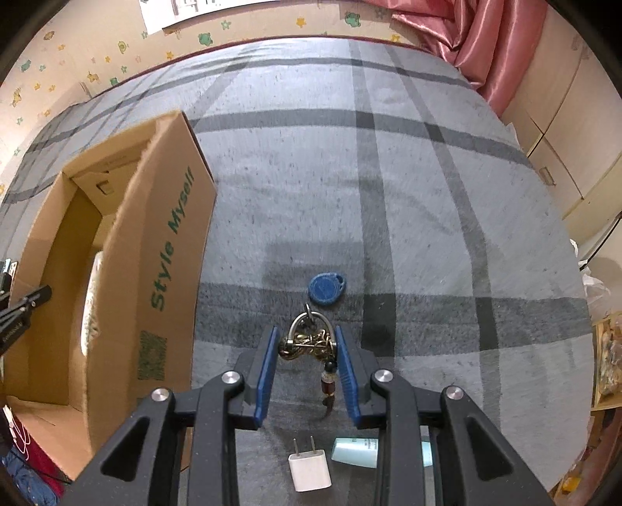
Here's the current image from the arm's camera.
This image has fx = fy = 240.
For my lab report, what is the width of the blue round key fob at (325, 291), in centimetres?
3.2 centimetres or so.

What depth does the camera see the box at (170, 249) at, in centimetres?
16.1 centimetres from the camera.

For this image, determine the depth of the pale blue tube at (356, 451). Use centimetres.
It's 13.5 centimetres away.

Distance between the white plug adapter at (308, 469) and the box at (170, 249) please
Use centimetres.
roughly 19.4 centimetres

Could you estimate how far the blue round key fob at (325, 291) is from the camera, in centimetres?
20.2 centimetres from the camera.

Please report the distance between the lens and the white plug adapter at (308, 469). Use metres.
Around 0.128 metres.

